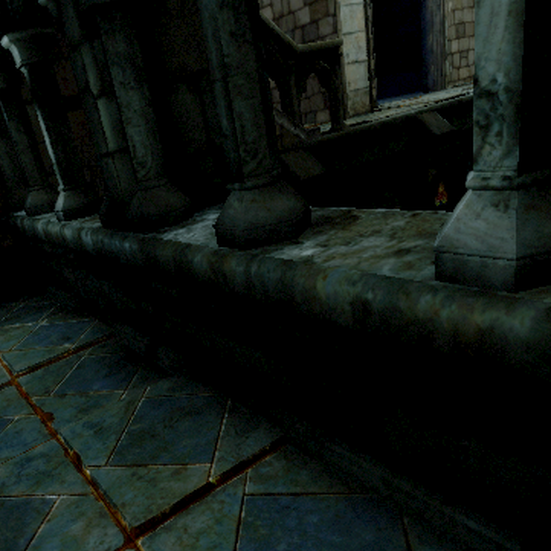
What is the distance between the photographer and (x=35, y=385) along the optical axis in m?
2.95

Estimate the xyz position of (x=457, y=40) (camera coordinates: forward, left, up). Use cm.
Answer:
(1466, -466, 615)

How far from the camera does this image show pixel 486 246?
120cm

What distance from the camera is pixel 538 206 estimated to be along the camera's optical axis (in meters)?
1.19

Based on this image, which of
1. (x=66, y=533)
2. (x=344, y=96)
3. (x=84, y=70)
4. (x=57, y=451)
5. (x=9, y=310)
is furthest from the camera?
(x=344, y=96)

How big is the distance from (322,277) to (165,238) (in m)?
1.09

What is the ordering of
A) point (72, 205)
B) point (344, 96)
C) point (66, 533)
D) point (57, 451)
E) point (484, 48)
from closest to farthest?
point (484, 48), point (66, 533), point (57, 451), point (72, 205), point (344, 96)

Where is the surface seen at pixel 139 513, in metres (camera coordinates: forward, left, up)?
(1.74, 0.52, -0.92)

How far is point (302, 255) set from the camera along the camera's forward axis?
5.63 ft

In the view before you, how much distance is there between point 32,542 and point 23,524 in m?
0.13

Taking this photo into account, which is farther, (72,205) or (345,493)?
(72,205)

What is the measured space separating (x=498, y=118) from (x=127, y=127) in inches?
73.4

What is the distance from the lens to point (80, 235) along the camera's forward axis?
312 centimetres

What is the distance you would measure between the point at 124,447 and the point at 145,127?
161 centimetres

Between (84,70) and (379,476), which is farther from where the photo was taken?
(84,70)

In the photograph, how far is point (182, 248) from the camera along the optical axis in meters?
2.16

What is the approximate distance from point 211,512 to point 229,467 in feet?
0.71

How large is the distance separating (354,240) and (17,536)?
68.1 inches

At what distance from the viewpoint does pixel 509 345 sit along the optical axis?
113cm

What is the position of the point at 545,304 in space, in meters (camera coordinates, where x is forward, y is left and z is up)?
(1.11, -0.55, -0.07)

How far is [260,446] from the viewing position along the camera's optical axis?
205cm

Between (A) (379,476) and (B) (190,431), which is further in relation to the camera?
(B) (190,431)

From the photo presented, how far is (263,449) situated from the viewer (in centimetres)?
204
